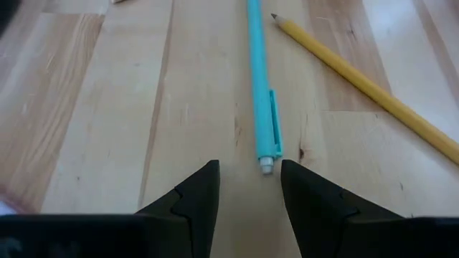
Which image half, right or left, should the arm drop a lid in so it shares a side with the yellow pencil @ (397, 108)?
right
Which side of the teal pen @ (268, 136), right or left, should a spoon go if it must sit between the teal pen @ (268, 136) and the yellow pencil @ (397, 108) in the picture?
right
